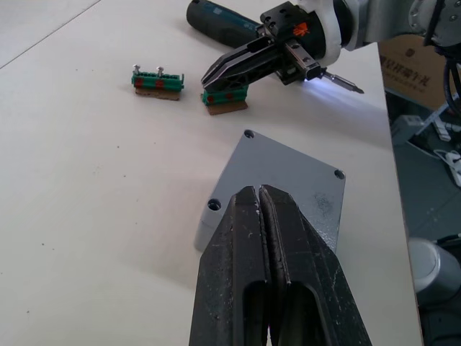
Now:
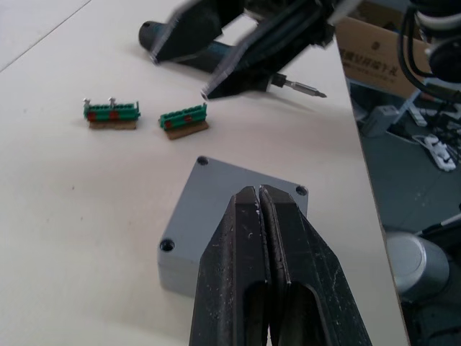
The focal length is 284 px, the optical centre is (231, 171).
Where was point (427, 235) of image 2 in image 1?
[441, 245]
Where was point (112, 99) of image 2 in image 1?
[160, 69]
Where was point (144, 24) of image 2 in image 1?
[193, 1]
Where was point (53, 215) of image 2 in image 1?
[99, 169]
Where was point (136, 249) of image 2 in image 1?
[174, 211]
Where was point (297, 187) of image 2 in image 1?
[336, 171]
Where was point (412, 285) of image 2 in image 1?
[422, 289]
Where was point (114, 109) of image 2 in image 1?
[160, 78]
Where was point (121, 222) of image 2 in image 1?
[161, 184]
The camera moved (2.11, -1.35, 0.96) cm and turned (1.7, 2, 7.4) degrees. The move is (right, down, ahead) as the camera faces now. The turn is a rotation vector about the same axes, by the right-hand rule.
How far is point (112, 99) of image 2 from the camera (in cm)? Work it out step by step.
Same point in image 1: (160, 69)
Lens distortion: small
Corrected for the turn = (160, 69) rotated by (-1.7, -2, -7.4) degrees = (138, 88)
Parallax in x = 138 - 112 = 26 px
Pixels from centre = 138 - 231 = -93 px
Depth = (focal length · move right - pixels from centre · move ahead) / parallax = (284 · 2.11 - (-93) · 0.96) / 26 = (599.24 - (-89.28)) / 26 = 688.52 / 26 = 26.5 cm
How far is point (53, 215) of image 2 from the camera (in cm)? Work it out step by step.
Same point in image 1: (99, 169)
Lens distortion: small
Corrected for the turn = (99, 169) rotated by (-1.7, -2, -7.4) degrees = (88, 195)
Parallax in x = 88 - 53 = 35 px
Pixels from centre = 88 - 231 = -143 px
Depth = (focal length · move right - pixels from centre · move ahead) / parallax = (284 · 2.11 - (-143) · 0.96) / 35 = (599.24 - (-137.28)) / 35 = 736.52 / 35 = 21.0 cm
